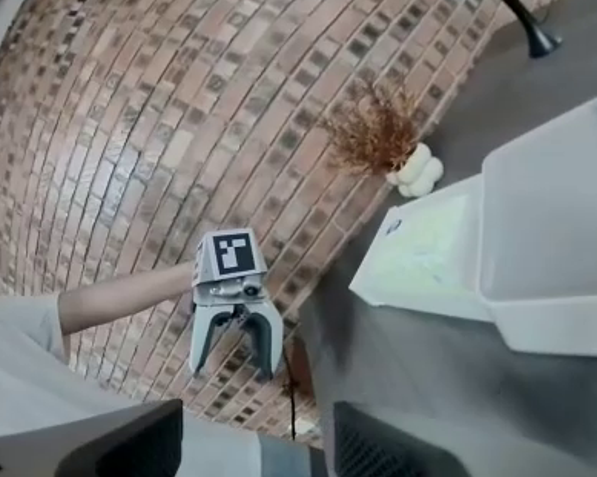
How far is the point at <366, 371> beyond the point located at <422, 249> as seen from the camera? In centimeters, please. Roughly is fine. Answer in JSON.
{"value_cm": 7}
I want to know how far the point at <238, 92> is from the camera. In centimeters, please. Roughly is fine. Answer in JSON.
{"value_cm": 57}
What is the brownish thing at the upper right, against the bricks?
It is a bunch of dry, reddish-brown sprigs in a small white vase.
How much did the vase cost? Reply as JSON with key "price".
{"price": "can't tell from the photo"}
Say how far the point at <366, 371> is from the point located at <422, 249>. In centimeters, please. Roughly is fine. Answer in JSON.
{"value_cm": 20}
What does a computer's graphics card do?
It processes the images and video that are shown on the screen.
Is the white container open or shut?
It's open.
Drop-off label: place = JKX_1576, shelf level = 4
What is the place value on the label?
JKX_1576
